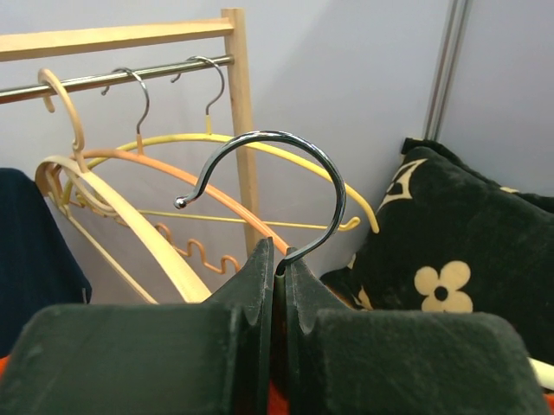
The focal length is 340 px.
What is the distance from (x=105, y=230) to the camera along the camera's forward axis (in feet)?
1.829

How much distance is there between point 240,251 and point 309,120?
0.990ft

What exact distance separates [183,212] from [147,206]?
64 millimetres

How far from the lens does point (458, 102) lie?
28.78 inches

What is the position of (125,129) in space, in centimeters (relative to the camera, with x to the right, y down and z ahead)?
(-23.5, -12.2, 50.2)

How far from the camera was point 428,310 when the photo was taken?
57.3 cm

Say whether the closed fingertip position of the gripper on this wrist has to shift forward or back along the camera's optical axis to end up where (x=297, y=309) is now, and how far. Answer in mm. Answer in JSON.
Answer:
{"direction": "back", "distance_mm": 73}

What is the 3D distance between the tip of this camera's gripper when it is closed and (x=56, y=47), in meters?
0.236

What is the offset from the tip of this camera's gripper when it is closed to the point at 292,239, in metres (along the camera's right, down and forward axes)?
(0.023, 0.048, 0.625)

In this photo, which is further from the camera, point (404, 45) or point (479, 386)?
point (404, 45)

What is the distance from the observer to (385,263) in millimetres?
662

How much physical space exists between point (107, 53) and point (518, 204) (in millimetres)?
665

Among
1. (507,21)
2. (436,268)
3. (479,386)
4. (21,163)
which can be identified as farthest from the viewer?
(507,21)

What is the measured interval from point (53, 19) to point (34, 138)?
0.155 m

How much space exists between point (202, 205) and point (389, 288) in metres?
0.389

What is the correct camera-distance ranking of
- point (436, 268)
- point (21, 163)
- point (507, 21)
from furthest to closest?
1. point (507, 21)
2. point (436, 268)
3. point (21, 163)

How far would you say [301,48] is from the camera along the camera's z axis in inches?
22.68

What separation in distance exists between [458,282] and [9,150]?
0.683 metres

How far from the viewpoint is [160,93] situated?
502 millimetres

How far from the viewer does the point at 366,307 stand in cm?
75.2

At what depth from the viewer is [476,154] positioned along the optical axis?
72.4cm

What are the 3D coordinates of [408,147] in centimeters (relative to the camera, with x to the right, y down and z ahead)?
(29.2, -14.7, 78.2)

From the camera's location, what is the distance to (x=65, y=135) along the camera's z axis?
470 millimetres

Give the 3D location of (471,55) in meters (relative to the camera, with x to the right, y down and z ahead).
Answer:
(0.386, -0.317, 0.683)

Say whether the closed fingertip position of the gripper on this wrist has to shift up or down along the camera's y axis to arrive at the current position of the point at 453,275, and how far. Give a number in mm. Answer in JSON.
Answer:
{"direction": "down", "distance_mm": 87}

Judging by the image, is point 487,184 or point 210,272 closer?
point 487,184

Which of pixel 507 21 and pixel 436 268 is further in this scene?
pixel 507 21
